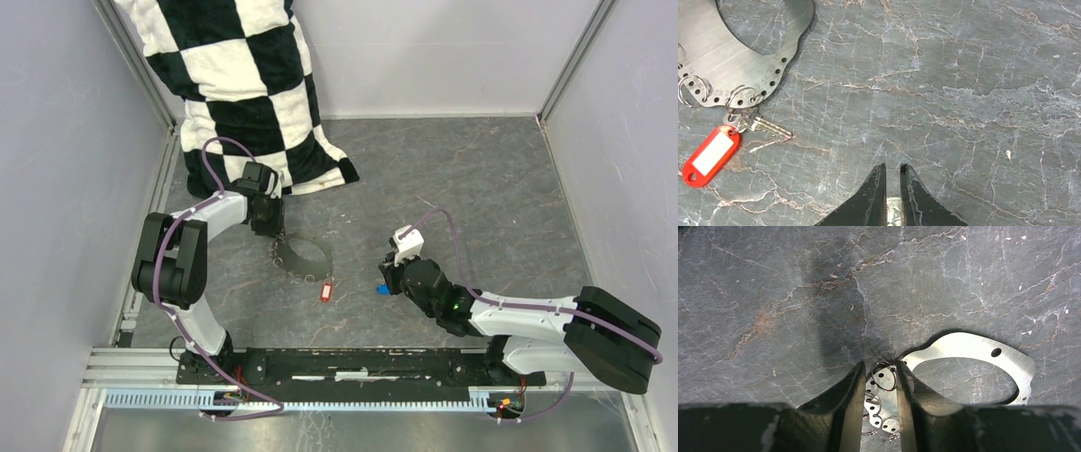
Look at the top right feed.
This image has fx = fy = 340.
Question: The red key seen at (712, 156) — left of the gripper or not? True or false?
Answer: True.

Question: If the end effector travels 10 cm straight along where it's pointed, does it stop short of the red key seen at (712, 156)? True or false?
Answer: False.

